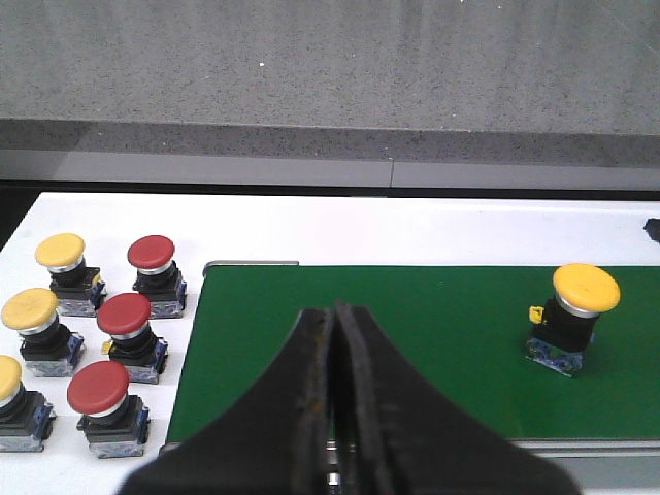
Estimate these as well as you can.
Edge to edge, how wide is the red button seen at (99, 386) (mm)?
38

